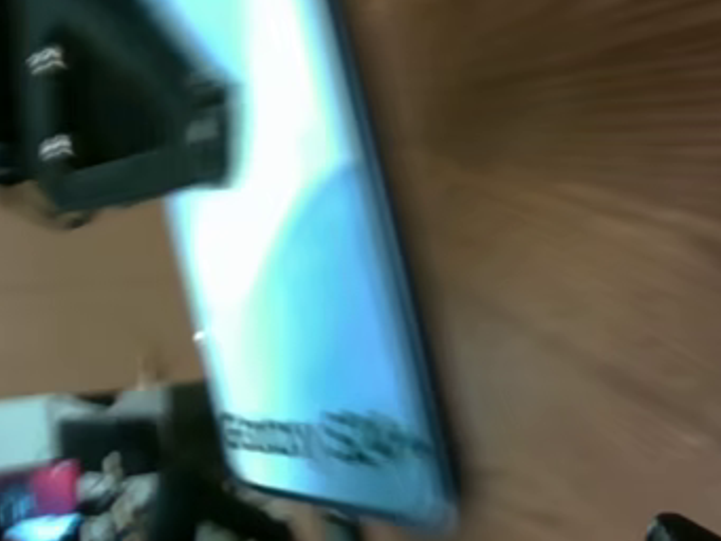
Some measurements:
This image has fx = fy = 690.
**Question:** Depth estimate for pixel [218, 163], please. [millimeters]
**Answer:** 127mm

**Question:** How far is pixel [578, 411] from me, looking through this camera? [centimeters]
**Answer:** 32.9cm

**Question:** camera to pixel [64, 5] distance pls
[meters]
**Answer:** 0.139m

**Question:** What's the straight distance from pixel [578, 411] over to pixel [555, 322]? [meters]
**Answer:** 0.044m

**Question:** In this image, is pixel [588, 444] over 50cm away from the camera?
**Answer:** no

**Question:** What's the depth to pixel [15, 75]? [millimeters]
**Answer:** 160mm

